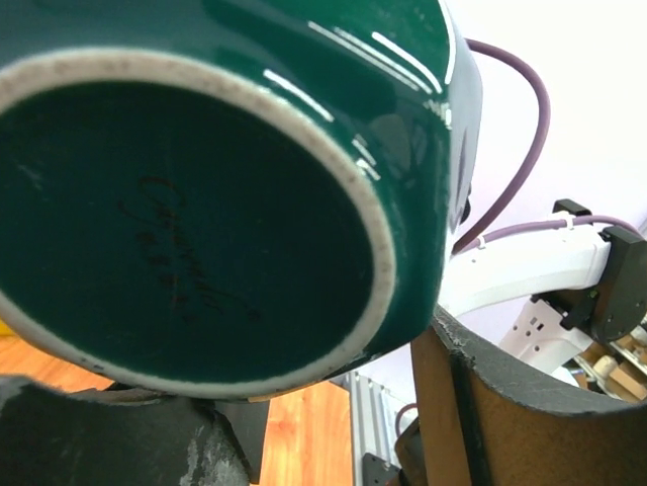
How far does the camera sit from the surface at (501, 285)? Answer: 0.363 meters or so.
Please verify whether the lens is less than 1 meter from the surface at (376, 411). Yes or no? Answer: yes
